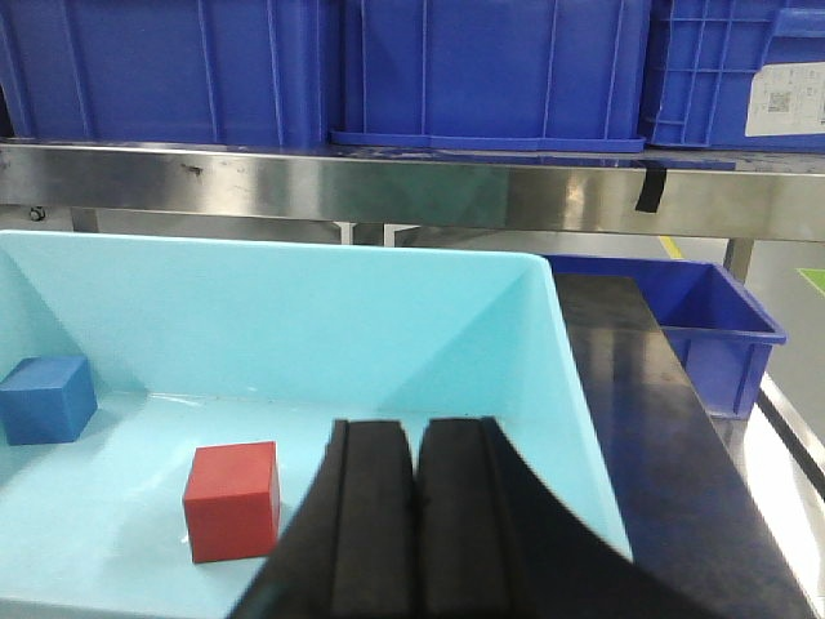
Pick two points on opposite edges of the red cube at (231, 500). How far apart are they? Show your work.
Actual span: about 4.6 cm
Endpoints: (227, 445), (236, 558)
Apparent span = sqrt((236 - 227)^2 + (558 - 445)^2) = 113 px
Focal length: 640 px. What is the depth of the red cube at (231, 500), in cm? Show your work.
Depth = focal length * actual span / apparent span = 640 * 4.6 / 113 = 26.1 cm
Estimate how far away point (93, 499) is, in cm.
30.1
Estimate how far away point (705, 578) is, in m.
0.27
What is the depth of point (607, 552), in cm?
7.7
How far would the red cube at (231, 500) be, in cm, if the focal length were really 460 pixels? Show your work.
Depth = focal length * actual span / apparent span = 460 * 4.6 / 113 = 18.7 cm
